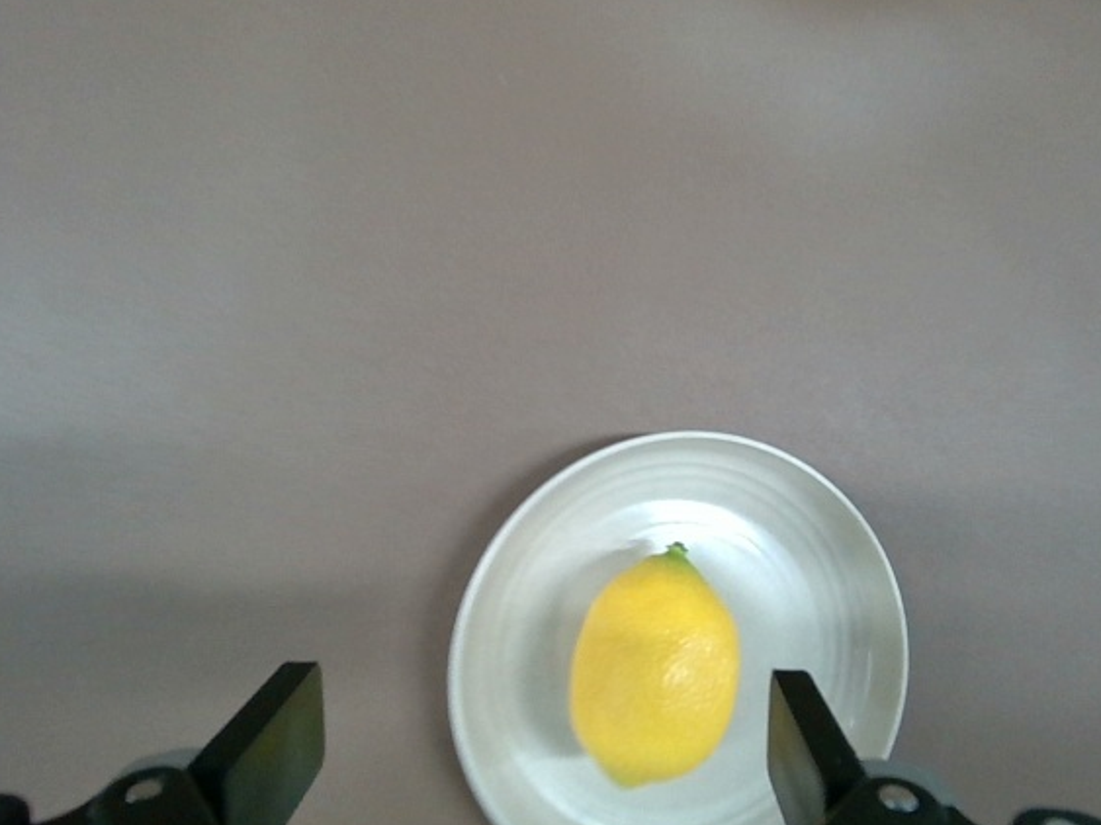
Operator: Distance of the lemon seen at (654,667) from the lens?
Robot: 26.6 cm
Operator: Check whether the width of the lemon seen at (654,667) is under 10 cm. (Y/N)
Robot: Y
